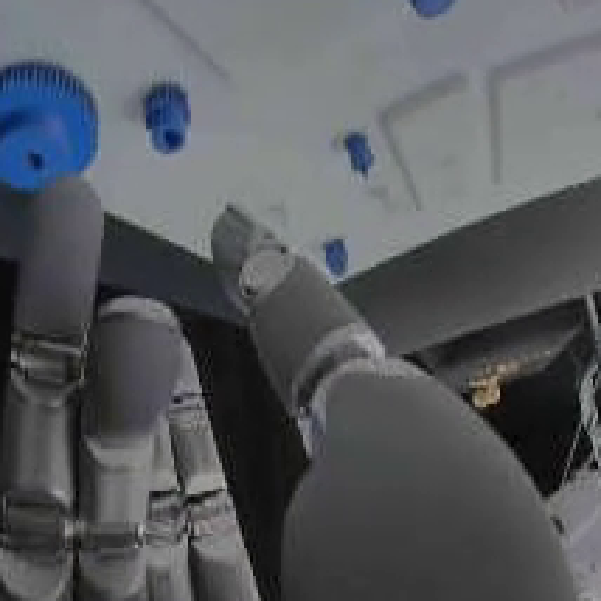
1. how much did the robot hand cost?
can't tell from the photo
2. Is distance camera to the spot at <571, 254> smaller than 600 mm?
Yes.
3. Looking at this photo, what's the depth of the spot located at <310, 43>?
About 159 mm.
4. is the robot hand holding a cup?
no, there's no cup in the hand.
5. Work out how much farther the spot at <271, 169> lies from the camera than the spot at <116, 158> does.
About 46 mm.
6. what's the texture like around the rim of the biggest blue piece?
it has a row of fine ridges, like gear teeth.
7. So which is further, the spot at <543, 220> or the blue gear located at <35, 124>?
The spot at <543, 220>.
